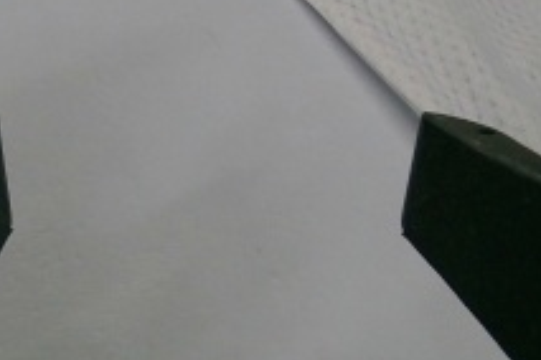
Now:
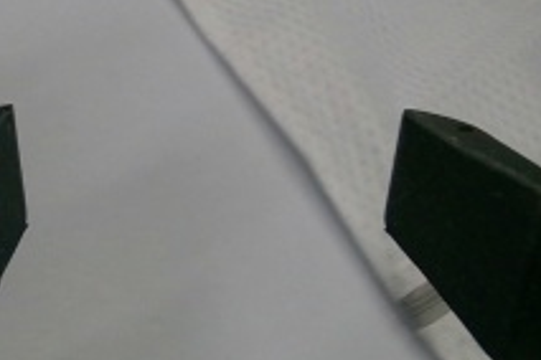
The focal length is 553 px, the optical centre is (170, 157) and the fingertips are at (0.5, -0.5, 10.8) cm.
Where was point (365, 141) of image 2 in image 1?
[481, 94]
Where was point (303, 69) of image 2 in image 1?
[407, 25]
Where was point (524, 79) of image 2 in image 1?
out of view
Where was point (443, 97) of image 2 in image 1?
out of view
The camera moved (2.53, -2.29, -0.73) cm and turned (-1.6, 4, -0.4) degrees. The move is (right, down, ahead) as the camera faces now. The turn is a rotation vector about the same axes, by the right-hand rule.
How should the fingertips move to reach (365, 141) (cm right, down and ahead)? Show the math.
Match in image 1: (481, 94)
Lens distortion: small
Without the rotation = (481, 94) rotated by (1.6, -4, 0.4) degrees = (433, 83)
Parallax in x = 433 - 365 = 68 px
Pixels from centre = 433 - 170 = 263 px
Depth = (focal length · move right - pixels from centre · move ahead) / parallax = (553 · 2.53 - 263 · (-0.73)) / 68 = (1399.09 - (-191.99)) / 68 = 1591.08 / 68 = 23.4 cm
Right of the camera = (x - centre x) · depth / focal length = (365 - 170) · 23.4 / 553 = 8.3 cm
Down from the camera = (y - centre y) · depth / focal length = (141 - 157) · 23.4 / 553 = -0.7 cm
Offset = (right, down, depth) - fingertips = (8.3, -0.7, 23.4) - (0.5, -0.5, 10.8) = (7.8, -0.2, 12.6) cm
Between the fingers? no
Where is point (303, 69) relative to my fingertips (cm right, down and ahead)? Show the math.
Match in image 1: (407, 25)
Lens distortion: small
Without the rotation = (407, 25) rotated by (1.6, -4, 0.4) degrees = (365, 14)
Parallax in x = 365 - 303 = 62 px
Pixels from centre = 365 - 170 = 195 px
Depth = (focal length · move right - pixels from centre · move ahead) / parallax = (553 · 2.53 - 195 · (-0.73)) / 62 = (1399.09 - (-142.35)) / 62 = 1541.44 / 62 = 24.9 cm
Right of the camera = (x - centre x) · depth / focal length = (303 - 170) · 24.9 / 553 = 6.0 cm
Down from the camera = (y - centre y) · depth / focal length = (69 - 157) · 24.9 / 553 = -4.0 cm
Offset = (right, down, depth) - fingertips = (6.0, -4.0, 24.9) - (0.5, -0.5, 10.8) = (5.5, -3.5, 14.1) cm
Between the fingers? no
